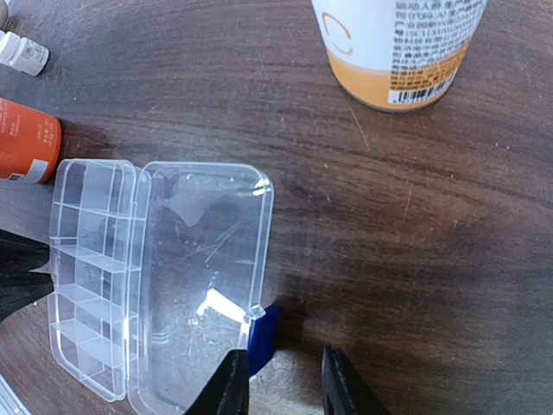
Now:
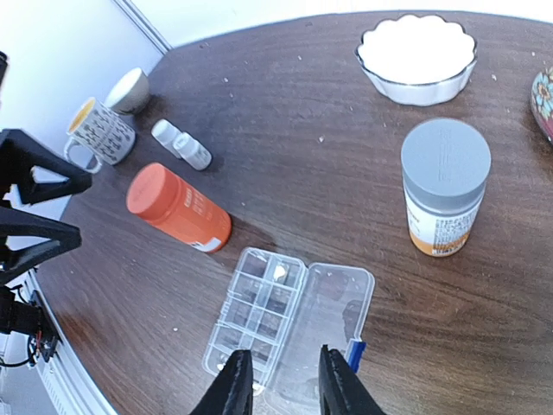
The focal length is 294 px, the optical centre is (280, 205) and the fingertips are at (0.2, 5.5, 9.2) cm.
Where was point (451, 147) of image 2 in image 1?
out of view
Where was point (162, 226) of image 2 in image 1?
out of view
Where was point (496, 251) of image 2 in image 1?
[512, 100]
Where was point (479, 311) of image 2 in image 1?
[500, 221]
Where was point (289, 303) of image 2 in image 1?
[127, 243]
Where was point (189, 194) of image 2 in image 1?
out of view
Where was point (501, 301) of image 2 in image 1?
[536, 198]
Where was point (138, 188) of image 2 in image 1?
out of view
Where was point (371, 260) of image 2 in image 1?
[263, 135]
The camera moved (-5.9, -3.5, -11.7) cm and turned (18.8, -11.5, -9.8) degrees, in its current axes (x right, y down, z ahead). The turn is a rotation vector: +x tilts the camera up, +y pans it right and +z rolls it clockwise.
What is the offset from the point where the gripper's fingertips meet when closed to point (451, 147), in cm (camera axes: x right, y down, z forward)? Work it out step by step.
Same point in image 1: out of view, so can't triangulate
Depth by eye: about 13.8 cm
Right of the camera: about 9.2 cm
Down from the camera: about -3.1 cm
From the fingertips = (right, down, depth) - fingertips = (9.2, -3.1, 13.8) - (0.2, 5.5, 9.2) = (9.0, -8.6, 4.6) cm
Is that point where the fingertips would close? no
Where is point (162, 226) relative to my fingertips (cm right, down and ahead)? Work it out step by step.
Same point in image 1: out of view, so can't triangulate
Depth by eye: about 25.3 cm
Right of the camera: about -10.7 cm
Down from the camera: about 1.9 cm
From the fingertips = (right, down, depth) - fingertips = (-10.7, 1.9, 25.3) - (0.2, 5.5, 9.2) = (-10.9, -3.6, 16.1) cm
Is that point where the fingertips would close? no
